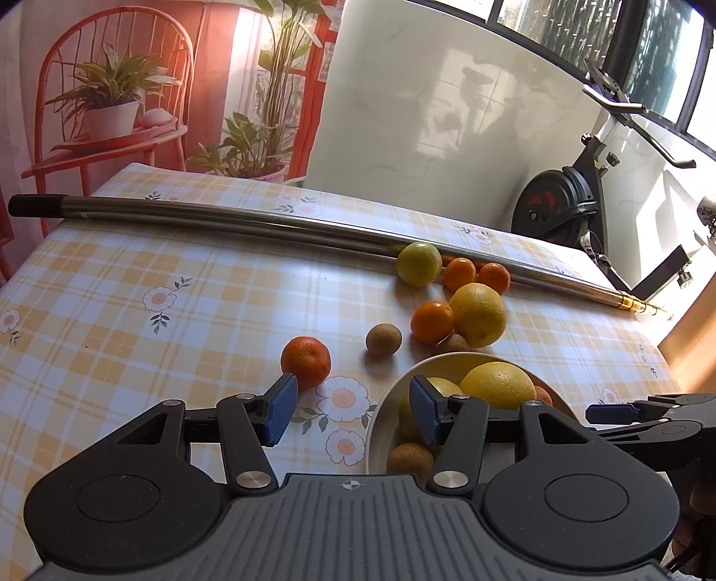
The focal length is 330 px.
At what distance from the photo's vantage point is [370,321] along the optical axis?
0.30 meters

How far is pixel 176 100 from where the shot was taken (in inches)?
25.74

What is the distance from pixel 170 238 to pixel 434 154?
132.6cm

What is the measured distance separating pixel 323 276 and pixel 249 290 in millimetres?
77

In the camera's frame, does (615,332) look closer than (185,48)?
Yes

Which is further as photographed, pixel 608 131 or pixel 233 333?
pixel 608 131

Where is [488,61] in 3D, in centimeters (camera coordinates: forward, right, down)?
(104.7, 57.3, -101.4)

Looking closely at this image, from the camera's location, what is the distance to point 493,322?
0.28 metres

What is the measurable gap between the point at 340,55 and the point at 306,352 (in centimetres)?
129.4

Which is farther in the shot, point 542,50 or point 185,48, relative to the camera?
point 542,50

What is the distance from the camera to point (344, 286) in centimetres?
32.9

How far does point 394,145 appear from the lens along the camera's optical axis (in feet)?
4.36

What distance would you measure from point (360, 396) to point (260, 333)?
0.308ft

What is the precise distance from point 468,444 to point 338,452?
5.97 inches

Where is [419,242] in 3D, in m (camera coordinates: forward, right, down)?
(0.341, 0.070, -0.063)

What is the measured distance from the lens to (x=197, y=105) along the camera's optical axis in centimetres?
71.2

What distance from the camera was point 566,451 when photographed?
0.06 m

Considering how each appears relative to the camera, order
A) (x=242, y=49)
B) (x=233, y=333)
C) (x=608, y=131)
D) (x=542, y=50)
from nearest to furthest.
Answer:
(x=233, y=333), (x=242, y=49), (x=608, y=131), (x=542, y=50)

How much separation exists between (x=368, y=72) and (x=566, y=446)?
140.8 cm

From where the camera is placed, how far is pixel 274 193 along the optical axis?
0.45 m

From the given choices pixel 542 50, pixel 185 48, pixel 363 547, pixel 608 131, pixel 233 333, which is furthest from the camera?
pixel 542 50

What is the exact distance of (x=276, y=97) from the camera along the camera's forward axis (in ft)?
2.88

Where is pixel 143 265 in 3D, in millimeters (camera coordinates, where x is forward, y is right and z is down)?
(283, -205, -37)
